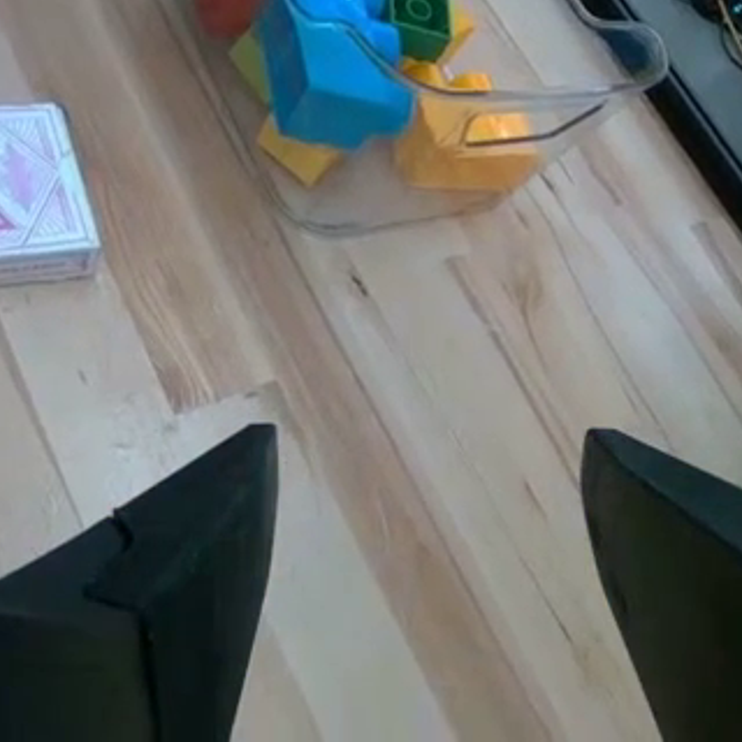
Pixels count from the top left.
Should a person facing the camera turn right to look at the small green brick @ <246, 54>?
yes
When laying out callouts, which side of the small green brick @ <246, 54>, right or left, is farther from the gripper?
left
